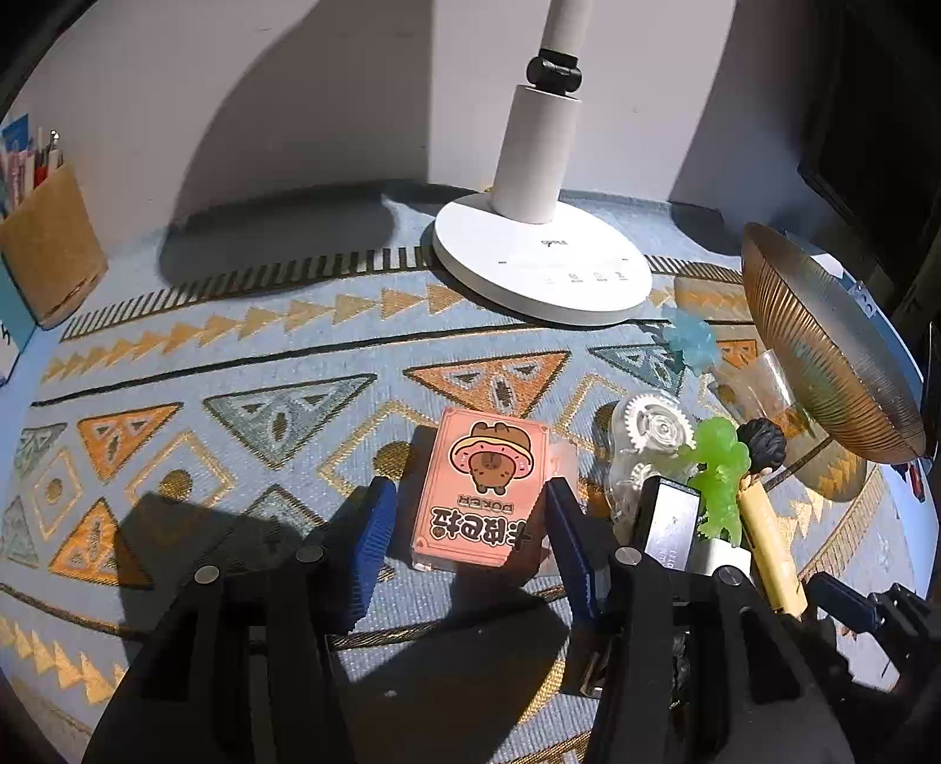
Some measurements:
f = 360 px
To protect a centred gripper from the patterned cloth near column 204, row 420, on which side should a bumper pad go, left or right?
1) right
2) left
2
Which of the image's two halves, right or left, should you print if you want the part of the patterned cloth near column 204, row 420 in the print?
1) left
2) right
1
